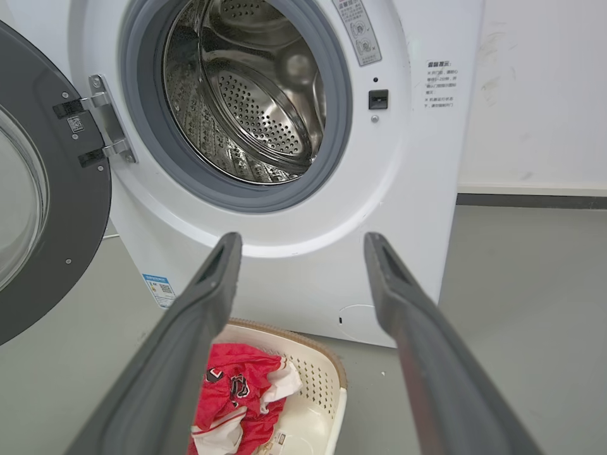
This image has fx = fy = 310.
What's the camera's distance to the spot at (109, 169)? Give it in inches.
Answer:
approximately 19.4 inches
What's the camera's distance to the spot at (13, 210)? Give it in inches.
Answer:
approximately 15.5 inches
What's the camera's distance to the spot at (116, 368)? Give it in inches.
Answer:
approximately 26.1 inches
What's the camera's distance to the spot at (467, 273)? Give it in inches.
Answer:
approximately 30.5 inches
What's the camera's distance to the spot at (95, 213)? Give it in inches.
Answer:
approximately 18.9 inches
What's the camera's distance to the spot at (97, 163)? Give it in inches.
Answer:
approximately 18.5 inches
